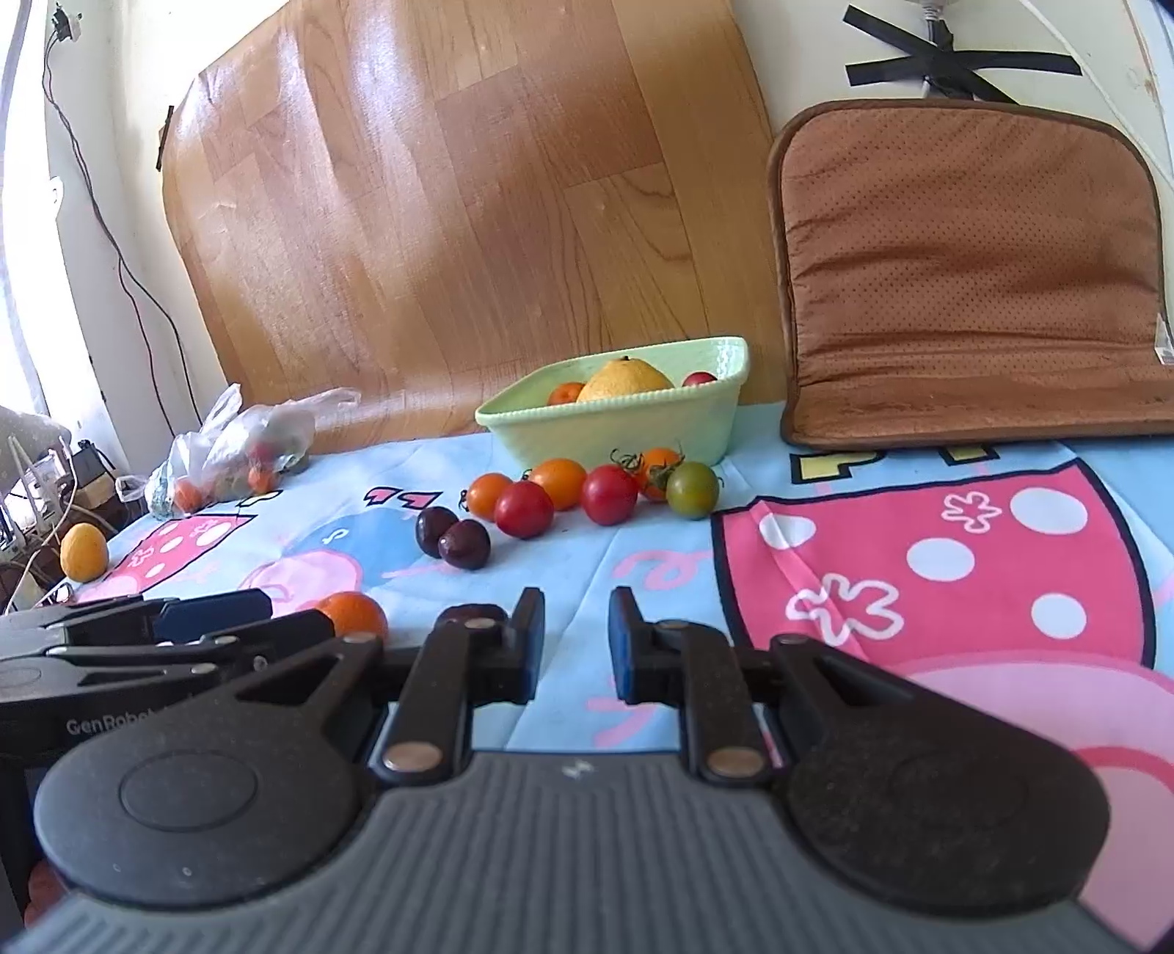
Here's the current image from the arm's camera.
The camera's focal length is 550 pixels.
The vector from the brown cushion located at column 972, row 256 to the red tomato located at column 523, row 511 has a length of 14.7 inches.
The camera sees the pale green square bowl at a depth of 11.5 inches.
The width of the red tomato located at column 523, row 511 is 1.2 inches.
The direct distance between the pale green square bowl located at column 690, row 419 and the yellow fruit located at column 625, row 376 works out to 1.9 inches.
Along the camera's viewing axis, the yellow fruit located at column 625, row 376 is 12.5 inches out.
